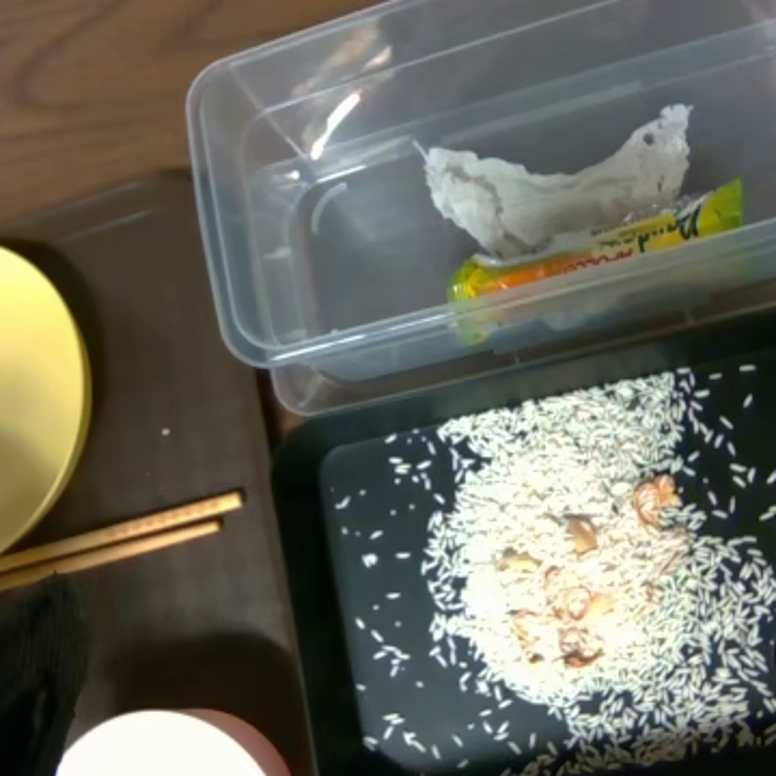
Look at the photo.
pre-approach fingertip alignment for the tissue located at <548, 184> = right: 0.058 m, up: 0.020 m
